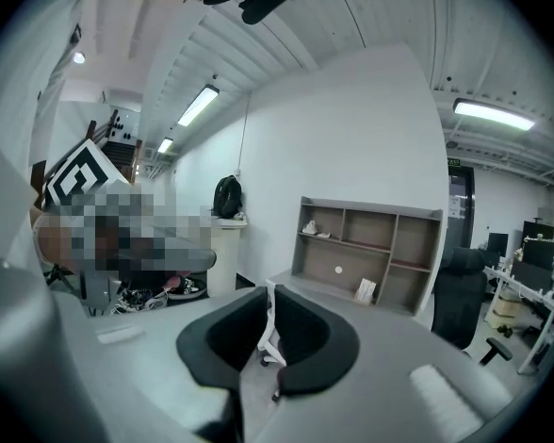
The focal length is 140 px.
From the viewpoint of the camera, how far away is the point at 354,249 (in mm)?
905

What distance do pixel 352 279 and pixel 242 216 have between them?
1187 mm

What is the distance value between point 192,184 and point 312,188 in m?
2.615

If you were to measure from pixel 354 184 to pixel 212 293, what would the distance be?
1.496 m

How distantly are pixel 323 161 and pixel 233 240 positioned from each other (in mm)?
996

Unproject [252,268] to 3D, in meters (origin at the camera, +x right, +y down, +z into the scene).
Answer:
(-0.272, 0.517, 1.517)

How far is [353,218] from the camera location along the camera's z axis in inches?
35.70

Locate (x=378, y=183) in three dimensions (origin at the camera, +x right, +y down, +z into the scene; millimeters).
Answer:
(664, -243, 809)

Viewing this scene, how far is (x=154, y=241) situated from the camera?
0.102 m

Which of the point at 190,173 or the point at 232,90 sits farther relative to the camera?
the point at 190,173

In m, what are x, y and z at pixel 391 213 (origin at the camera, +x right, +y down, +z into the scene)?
(0.648, -0.040, 0.689)

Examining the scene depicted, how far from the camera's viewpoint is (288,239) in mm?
1237

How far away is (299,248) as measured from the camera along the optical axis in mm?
1078

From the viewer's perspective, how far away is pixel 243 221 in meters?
1.361

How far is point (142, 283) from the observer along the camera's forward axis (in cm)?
10.0

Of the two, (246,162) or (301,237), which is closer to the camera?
(301,237)

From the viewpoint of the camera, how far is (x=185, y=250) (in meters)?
0.120

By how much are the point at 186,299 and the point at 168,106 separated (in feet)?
10.064

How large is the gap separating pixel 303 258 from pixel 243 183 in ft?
3.546

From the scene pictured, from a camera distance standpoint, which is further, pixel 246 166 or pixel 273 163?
pixel 246 166

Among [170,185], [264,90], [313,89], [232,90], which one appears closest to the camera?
[313,89]

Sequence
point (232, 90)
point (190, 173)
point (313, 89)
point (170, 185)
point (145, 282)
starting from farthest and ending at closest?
point (170, 185) → point (190, 173) → point (232, 90) → point (313, 89) → point (145, 282)

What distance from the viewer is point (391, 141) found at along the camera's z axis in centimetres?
73.0
